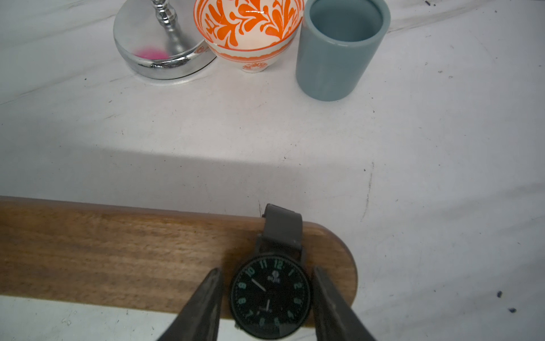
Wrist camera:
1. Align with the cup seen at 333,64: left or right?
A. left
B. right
B
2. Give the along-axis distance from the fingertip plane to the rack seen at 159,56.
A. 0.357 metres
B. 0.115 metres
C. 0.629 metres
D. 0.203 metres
D
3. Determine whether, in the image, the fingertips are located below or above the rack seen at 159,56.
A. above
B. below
B
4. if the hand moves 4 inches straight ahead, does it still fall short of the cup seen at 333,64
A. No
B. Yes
B
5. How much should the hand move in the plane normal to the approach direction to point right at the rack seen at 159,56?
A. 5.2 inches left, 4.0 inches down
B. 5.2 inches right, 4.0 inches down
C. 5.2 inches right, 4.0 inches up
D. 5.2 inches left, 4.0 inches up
D
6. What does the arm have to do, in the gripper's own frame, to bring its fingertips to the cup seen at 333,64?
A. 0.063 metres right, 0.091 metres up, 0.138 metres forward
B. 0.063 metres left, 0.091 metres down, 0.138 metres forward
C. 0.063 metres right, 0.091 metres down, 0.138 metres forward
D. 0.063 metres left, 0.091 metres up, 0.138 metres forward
A
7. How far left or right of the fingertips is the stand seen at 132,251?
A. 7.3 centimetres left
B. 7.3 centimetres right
A
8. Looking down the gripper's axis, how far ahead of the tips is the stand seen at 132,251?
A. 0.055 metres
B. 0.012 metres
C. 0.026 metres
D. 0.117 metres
B
